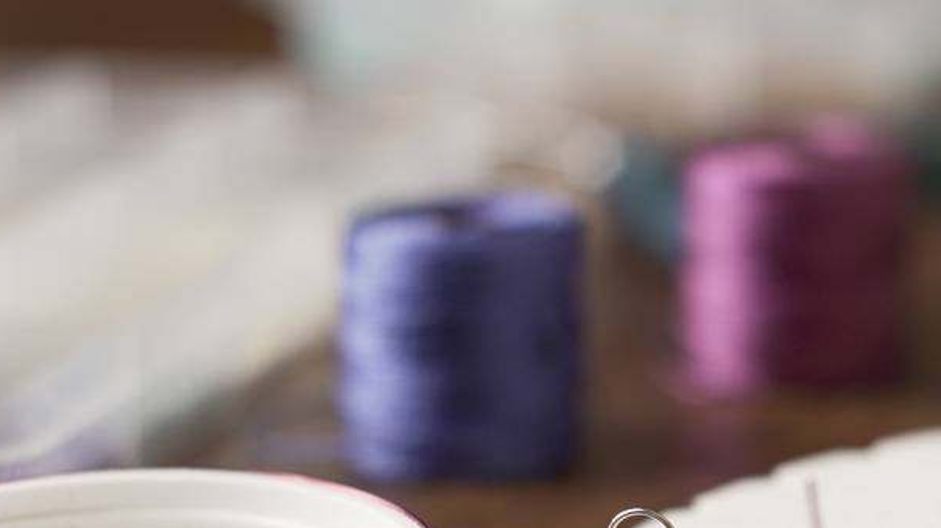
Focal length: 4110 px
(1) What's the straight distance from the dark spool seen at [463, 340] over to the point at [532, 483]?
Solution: Estimated: 0.9 in.
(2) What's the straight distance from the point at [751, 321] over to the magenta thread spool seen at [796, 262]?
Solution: Estimated: 0.4 in.
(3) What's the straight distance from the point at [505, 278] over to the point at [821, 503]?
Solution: Estimated: 2.9 in.
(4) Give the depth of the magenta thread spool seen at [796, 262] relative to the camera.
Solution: It's about 23.1 in away.
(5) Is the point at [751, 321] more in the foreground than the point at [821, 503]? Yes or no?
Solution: No
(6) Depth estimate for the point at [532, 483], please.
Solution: The point at [532, 483] sits about 21.3 in away.
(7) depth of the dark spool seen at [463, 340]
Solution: Roughly 20.9 in.
